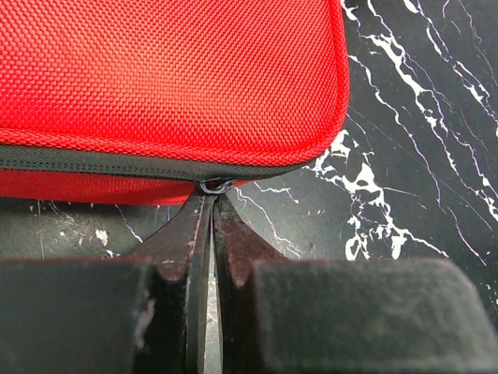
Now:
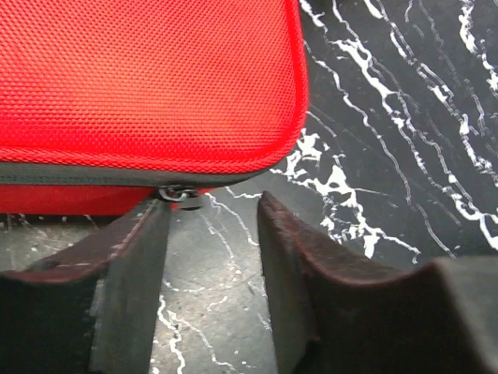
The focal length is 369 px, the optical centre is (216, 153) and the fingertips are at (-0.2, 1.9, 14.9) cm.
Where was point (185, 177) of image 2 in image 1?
[228, 169]
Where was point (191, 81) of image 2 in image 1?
[234, 71]
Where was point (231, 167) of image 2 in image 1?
[272, 160]
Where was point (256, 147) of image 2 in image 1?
[298, 140]
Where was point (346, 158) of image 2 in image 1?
[375, 156]
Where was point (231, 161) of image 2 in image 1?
[272, 154]
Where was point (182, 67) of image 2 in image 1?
[224, 57]
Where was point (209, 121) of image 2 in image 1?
[251, 112]
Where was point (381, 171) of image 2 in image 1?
[411, 170]
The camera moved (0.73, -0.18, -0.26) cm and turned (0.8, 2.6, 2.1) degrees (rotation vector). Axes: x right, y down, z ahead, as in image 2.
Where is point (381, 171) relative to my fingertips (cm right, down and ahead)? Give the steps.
Same point in image 1: (411, 170)
Lens distortion: small, but the shift is too small to rely on once the turn is undone
Depth by eye ≈ 28.7 cm
Right of the camera = (x - centre x) × depth / focal length = (381 - 216) × 28.7 / 369 = 12.8 cm
Down from the camera = (y - centre y) × depth / focal length = (171 - 153) × 28.7 / 369 = 1.4 cm
From the fingertips = (right, down, depth) - fingertips = (12.8, 1.4, 28.7) - (-0.2, 1.9, 14.9) = (13.0, -0.5, 13.8) cm
Would closing now pinch that exact spot? no
